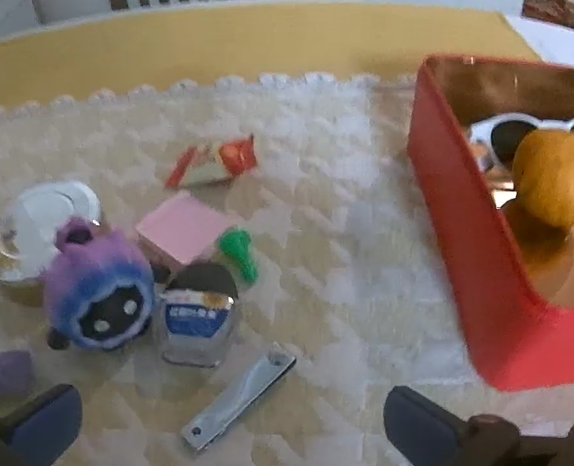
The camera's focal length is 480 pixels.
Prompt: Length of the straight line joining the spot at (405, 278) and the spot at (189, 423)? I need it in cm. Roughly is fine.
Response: 13

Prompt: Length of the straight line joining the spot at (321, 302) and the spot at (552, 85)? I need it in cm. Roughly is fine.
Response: 21

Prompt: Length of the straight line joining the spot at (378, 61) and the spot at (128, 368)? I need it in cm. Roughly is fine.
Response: 31

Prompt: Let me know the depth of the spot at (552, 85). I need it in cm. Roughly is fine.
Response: 28

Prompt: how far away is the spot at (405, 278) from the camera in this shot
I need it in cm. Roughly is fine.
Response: 24

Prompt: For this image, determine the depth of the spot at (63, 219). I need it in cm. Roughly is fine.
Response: 24

